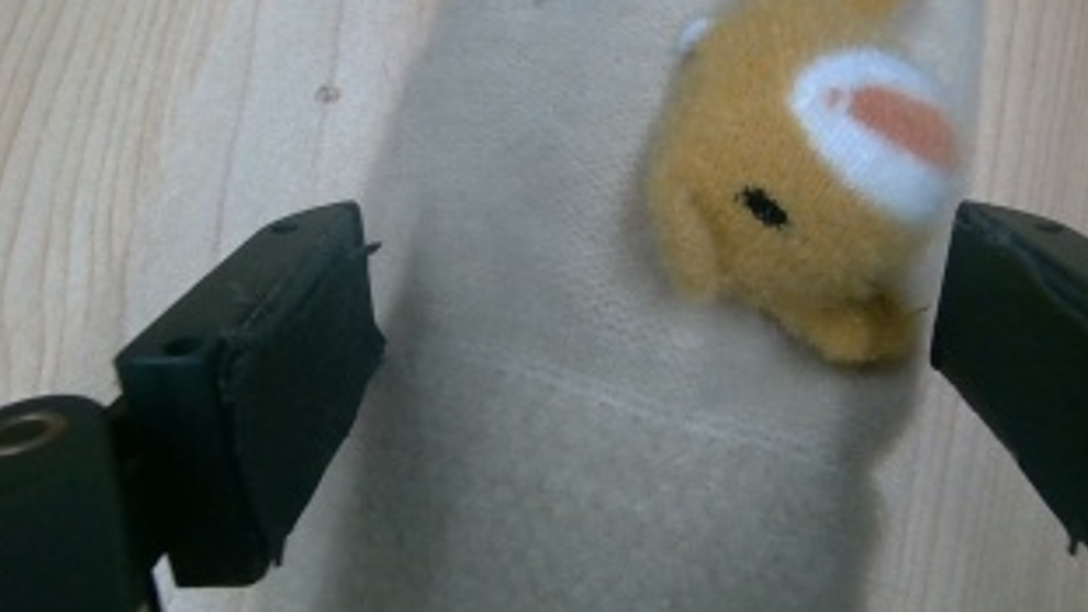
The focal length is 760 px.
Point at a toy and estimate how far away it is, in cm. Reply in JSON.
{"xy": [802, 159], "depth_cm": 8.3}
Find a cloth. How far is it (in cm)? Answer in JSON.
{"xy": [592, 515], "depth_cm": 8.6}
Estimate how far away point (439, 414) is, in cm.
9.0
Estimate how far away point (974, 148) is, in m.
0.144
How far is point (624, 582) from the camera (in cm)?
9.0
